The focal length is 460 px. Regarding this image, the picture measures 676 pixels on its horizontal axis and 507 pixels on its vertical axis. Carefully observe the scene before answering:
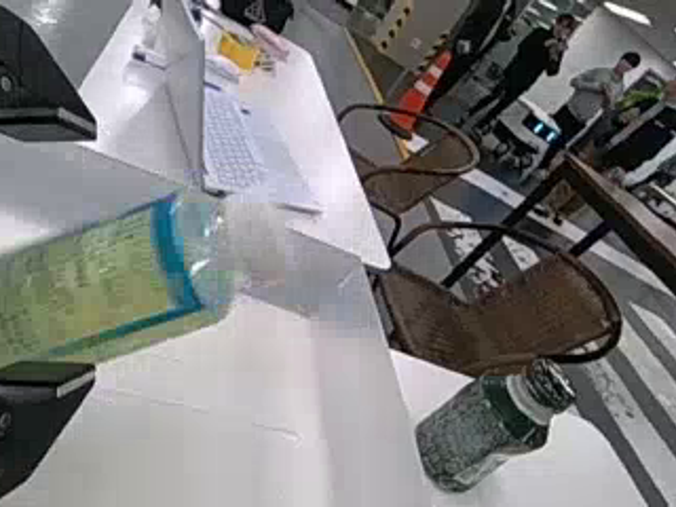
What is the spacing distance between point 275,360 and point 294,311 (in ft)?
0.21

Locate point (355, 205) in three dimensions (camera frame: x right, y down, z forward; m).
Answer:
(0.035, -0.100, 0.970)

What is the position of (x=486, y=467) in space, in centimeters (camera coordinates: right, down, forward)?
(11.8, 17.2, 37.8)

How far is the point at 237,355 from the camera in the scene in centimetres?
36.4

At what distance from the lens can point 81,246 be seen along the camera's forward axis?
0.496ft

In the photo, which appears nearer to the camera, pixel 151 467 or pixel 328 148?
pixel 151 467

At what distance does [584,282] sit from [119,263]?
151.6 centimetres

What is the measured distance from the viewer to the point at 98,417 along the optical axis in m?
0.27

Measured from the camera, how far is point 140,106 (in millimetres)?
772

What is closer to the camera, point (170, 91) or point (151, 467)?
point (151, 467)

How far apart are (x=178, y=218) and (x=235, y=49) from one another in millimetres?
1148

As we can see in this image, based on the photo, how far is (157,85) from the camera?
2.821 ft

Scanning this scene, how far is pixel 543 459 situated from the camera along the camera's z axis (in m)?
0.49

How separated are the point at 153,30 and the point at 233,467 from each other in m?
1.01

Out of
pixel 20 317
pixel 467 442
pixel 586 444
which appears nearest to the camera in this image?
pixel 20 317

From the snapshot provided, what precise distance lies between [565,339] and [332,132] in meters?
0.88

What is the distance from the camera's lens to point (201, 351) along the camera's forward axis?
34.5 cm

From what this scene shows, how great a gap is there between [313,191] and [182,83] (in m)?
0.32

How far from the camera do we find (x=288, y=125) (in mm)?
1079

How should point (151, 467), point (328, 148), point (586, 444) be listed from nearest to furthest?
point (151, 467), point (586, 444), point (328, 148)

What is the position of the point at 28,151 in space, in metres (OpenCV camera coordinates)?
(-0.216, -0.072, 0.297)

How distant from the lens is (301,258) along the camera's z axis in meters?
0.41

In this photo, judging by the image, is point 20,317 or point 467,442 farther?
point 467,442
